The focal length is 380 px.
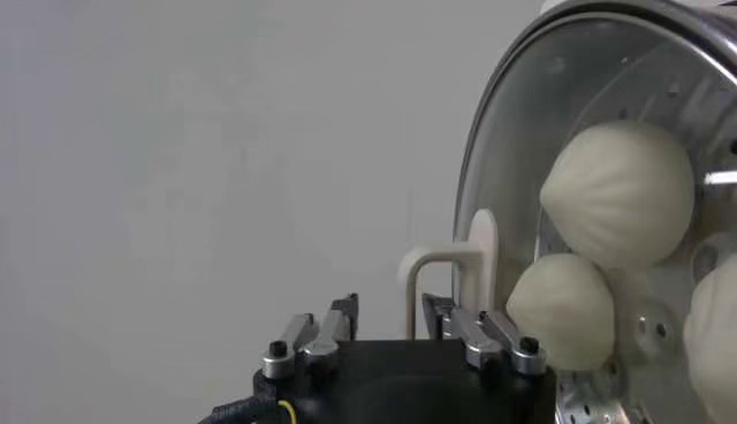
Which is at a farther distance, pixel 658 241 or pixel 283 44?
pixel 283 44

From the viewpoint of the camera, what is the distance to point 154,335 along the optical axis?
49.2 cm

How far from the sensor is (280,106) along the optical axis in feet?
1.603

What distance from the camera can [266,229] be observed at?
1.619 feet

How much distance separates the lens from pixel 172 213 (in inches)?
19.36

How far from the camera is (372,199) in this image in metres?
0.496

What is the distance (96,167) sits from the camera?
19.23 inches

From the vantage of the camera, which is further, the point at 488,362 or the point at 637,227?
the point at 637,227

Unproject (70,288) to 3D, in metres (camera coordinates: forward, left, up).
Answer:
(0.490, 0.394, -0.095)

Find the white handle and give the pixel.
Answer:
(410, 282)

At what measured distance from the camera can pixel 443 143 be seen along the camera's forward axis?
494mm

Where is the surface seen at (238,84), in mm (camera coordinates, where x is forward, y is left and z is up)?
(487, 172, 169)

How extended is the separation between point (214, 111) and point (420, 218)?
302 millimetres

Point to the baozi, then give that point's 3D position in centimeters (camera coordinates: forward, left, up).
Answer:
[622,189], at (18.1, -12.1, 1.3)

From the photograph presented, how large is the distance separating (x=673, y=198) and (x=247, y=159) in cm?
44.3

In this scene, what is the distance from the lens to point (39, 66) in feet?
1.578

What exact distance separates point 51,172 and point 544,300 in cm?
59.3

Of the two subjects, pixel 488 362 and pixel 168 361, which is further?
pixel 168 361

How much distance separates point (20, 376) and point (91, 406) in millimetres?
99

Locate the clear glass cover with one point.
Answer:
(507, 128)
